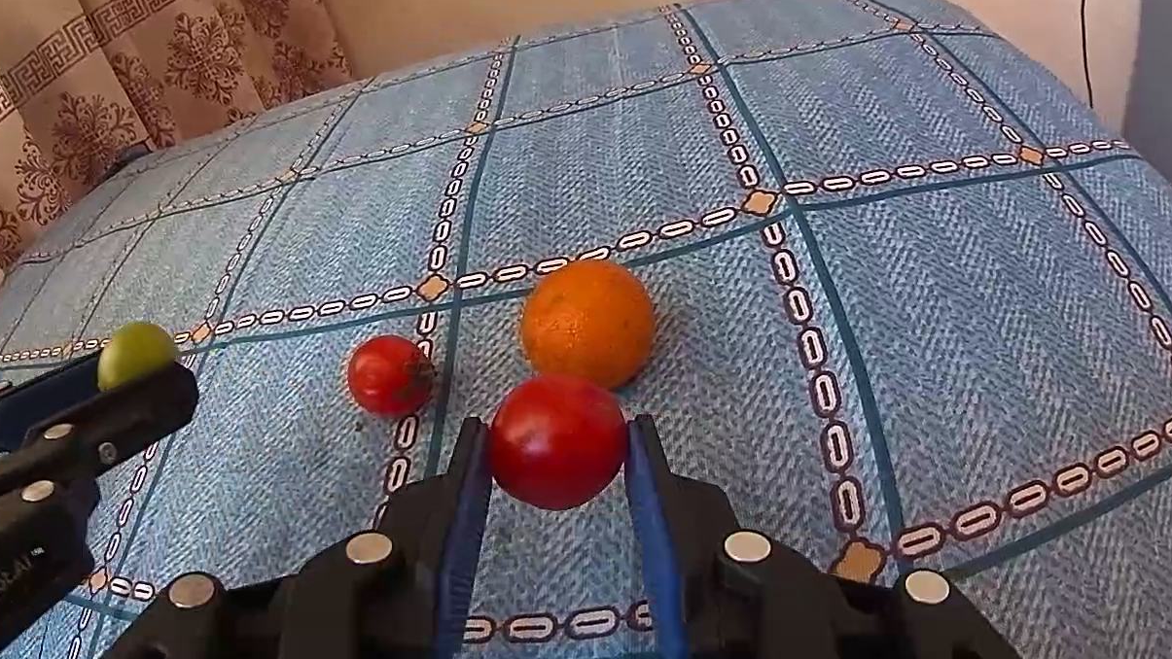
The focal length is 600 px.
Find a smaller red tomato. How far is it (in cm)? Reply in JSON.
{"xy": [389, 375], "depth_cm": 17.6}
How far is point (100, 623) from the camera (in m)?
0.141
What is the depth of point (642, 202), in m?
0.226
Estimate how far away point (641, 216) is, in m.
0.220
